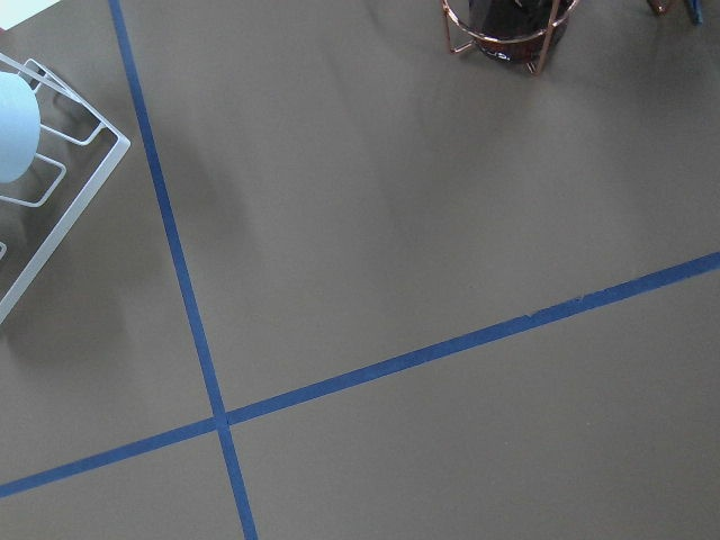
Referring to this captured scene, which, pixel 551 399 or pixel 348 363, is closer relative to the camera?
pixel 551 399

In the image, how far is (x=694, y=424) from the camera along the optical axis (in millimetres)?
314

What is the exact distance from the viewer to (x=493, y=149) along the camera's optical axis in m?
0.361

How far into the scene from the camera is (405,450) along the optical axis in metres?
0.355

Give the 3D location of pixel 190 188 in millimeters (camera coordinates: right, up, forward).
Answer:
(-135, 67, 416)

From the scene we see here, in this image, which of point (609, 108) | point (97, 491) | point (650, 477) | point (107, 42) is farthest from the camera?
point (107, 42)

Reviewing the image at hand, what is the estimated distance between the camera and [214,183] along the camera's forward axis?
0.412 metres

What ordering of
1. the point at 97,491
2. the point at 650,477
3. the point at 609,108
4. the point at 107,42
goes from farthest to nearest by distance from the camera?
the point at 107,42 → the point at 97,491 → the point at 609,108 → the point at 650,477

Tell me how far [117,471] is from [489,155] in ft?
1.205

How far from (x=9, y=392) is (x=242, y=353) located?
8.52 inches

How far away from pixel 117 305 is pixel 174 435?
0.114 m

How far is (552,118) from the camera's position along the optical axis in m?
0.353

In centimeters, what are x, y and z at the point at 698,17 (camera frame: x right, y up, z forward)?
(21.8, 16.5, 33.6)

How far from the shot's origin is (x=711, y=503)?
307 millimetres

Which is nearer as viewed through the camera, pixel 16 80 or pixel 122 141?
pixel 16 80

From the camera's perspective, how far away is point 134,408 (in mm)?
408

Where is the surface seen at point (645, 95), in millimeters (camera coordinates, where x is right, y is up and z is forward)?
(186, 116, 341)

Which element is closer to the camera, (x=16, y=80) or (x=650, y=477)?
(x=650, y=477)

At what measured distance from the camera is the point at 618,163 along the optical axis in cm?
34.0

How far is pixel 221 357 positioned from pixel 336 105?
209mm

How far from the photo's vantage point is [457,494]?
344mm

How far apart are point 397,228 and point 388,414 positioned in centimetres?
12.9

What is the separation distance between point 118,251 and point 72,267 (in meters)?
0.046
